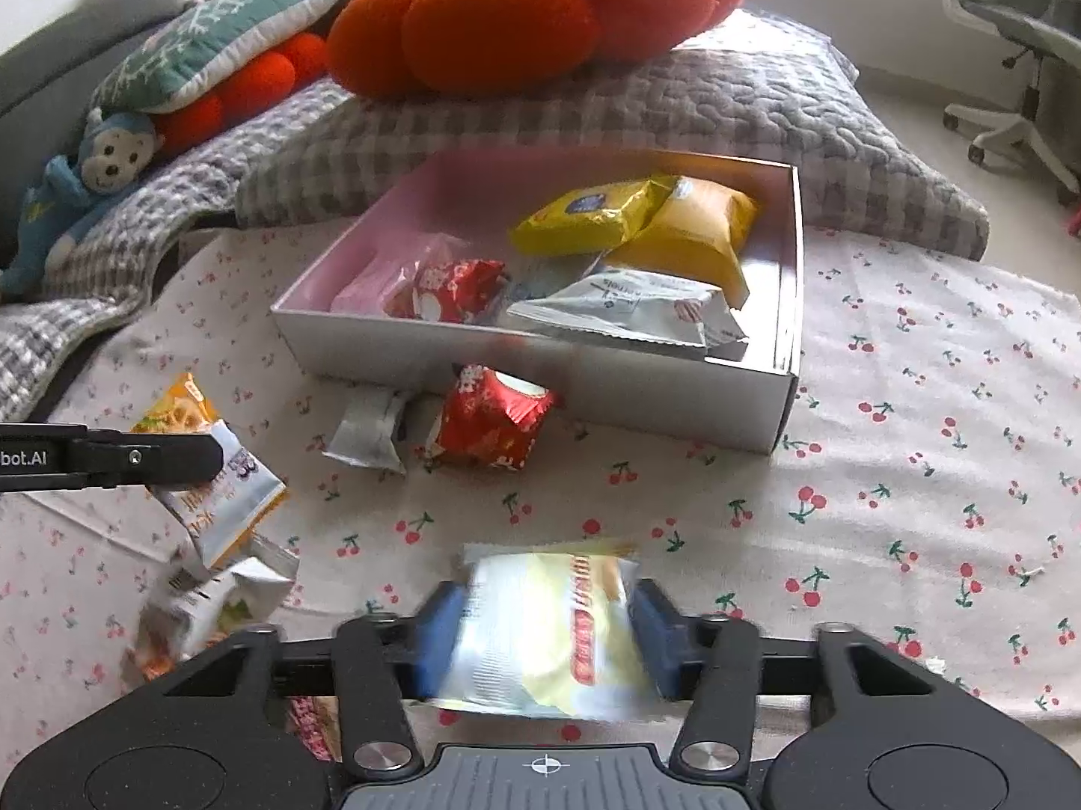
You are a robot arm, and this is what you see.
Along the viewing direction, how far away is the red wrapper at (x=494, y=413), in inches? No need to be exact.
I'd say 8 inches.
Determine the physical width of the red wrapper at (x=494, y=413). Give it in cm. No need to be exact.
About 4 centimetres across.
